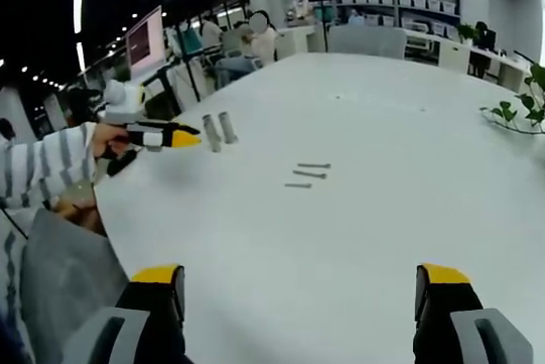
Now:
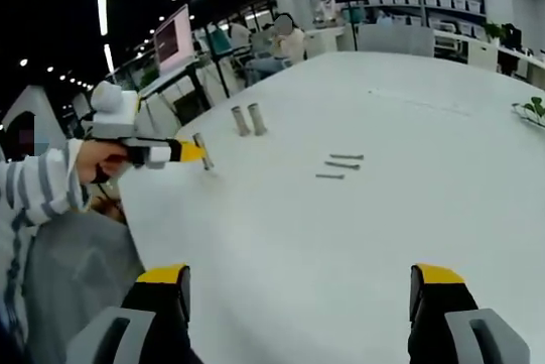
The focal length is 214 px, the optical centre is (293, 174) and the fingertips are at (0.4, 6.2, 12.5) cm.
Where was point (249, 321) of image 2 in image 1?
[236, 322]
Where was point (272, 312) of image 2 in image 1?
[256, 313]
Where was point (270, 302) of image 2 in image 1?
[253, 305]
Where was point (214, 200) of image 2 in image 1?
[187, 208]
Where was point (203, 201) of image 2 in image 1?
[177, 207]
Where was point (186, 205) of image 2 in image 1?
[161, 212]
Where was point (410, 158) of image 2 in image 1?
[377, 165]
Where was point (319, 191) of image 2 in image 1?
[289, 200]
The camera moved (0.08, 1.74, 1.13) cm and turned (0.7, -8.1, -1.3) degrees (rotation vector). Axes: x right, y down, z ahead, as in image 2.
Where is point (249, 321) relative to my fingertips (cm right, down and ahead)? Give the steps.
In image 1: (236, 322)
Lens distortion: too large to triangulate
Depth ~ 16.3 cm
Right of the camera ~ -4.2 cm
Down from the camera ~ 13.8 cm
Offset = (right, down, depth) - fingertips = (-4.2, 13.8, 16.3) - (0.4, 6.2, 12.5) = (-4.6, 7.6, 3.8) cm
If I closed now, would that point be between the fingertips? no
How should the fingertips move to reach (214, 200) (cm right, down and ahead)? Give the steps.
In image 1: (187, 208)
Lens distortion: too large to triangulate
Depth ~ 30.7 cm
Right of the camera ~ -12.1 cm
Down from the camera ~ 4.0 cm
Offset = (right, down, depth) - fingertips = (-12.1, 4.0, 30.7) - (0.4, 6.2, 12.5) = (-12.5, -2.2, 18.2) cm
If I closed now, would that point be between the fingertips? no
